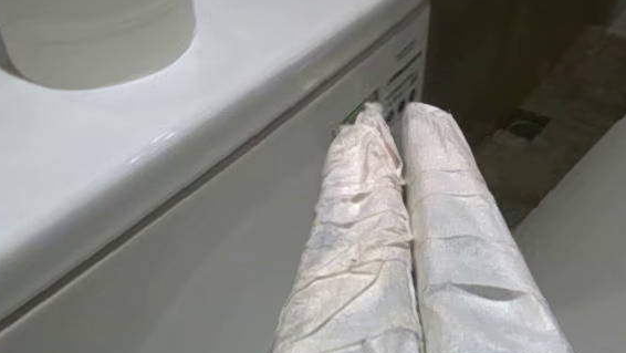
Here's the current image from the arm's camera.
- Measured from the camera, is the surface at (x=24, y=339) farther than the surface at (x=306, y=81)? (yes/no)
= no
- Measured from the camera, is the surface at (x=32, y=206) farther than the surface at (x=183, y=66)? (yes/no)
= no
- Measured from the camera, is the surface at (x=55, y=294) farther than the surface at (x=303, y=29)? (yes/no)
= no
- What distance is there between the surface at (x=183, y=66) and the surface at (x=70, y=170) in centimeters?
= 8.8
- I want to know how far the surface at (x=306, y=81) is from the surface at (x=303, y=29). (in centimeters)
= 3.0
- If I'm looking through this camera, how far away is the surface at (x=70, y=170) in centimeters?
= 29.2
